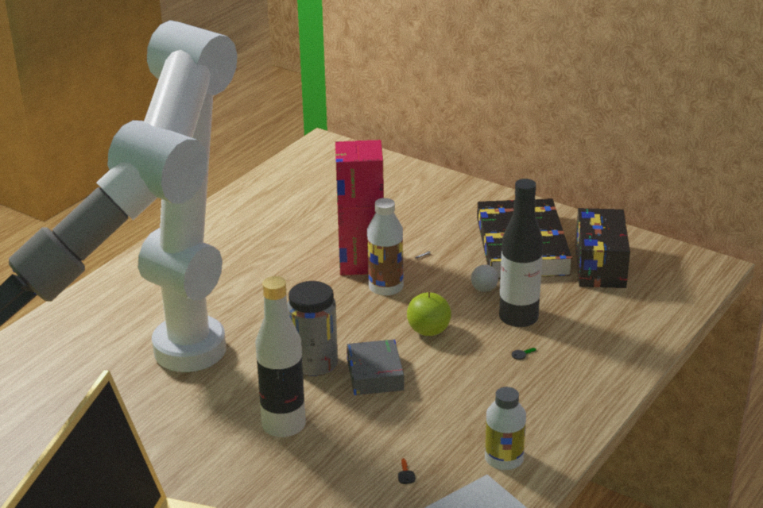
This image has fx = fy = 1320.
As the crow flies, the bottle near (505, 430) to the box near (357, 200) is 1.7 ft.
Depth-wise, of the box near (357, 200) and the bottle near (505, 430), the nearer is the bottle.
The camera sees the surface at (390, 191) at a depth of 7.7 ft.
Looking through the camera, the surface at (185, 175) is about 5.2 ft away.
The picture puts the surface at (158, 186) at a depth of 5.1 ft.
